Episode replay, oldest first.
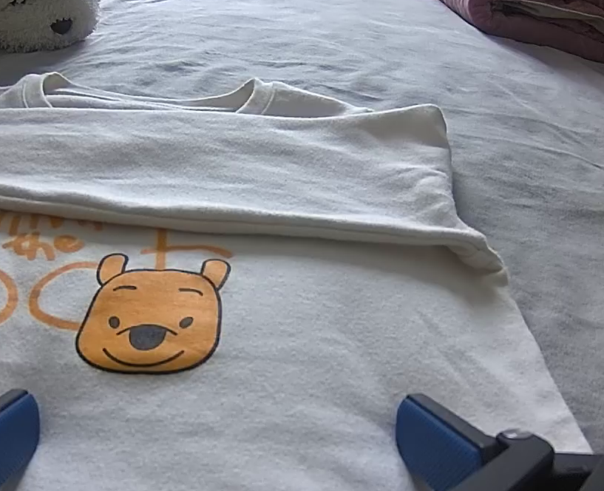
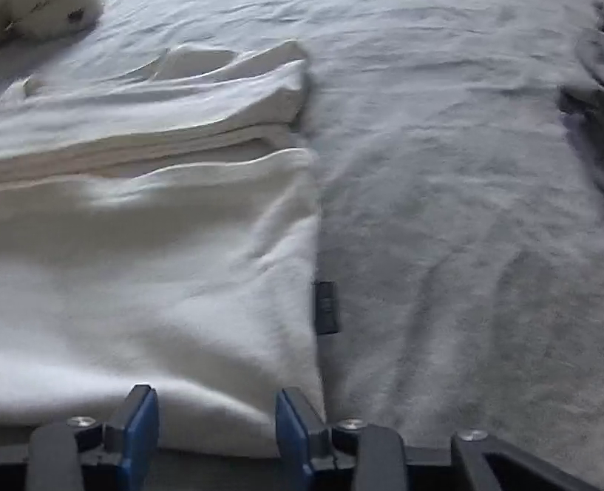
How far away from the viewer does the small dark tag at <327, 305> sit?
About 202 millimetres
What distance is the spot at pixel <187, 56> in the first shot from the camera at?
About 421 millimetres
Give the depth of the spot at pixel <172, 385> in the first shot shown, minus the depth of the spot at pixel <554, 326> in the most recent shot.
-41 millimetres
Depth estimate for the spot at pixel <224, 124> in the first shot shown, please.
About 280 millimetres
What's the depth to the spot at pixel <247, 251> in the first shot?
About 205 millimetres
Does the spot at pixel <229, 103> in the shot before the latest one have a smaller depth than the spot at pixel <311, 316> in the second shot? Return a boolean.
False
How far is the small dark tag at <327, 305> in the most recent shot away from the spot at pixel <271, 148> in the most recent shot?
About 118 millimetres
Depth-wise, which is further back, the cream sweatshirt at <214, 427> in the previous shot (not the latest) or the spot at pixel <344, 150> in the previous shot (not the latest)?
The spot at pixel <344, 150> in the previous shot (not the latest)
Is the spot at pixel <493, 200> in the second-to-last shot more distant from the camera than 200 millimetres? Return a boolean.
True
